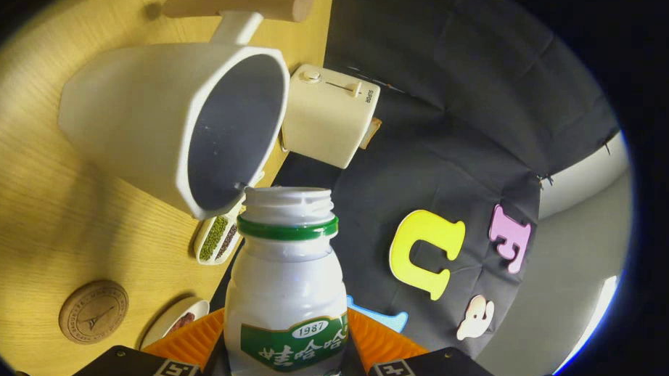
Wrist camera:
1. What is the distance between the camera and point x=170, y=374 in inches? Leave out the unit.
1.6
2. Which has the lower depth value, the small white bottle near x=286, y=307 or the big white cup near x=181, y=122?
big white cup
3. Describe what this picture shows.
A wrist-camera view shows a gripper with orange fingers holding a white bottle near a white container with a handle, a cream toaster and small dishes on a wooden table, with colourful letters against a dark backdrop.
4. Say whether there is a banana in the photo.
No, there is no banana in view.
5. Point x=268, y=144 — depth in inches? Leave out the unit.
4.6
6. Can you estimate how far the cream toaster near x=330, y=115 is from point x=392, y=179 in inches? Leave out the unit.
19.8
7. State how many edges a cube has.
Twelve edges
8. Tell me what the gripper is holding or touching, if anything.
The gripper is holding a white bottle with a green band and a green label.
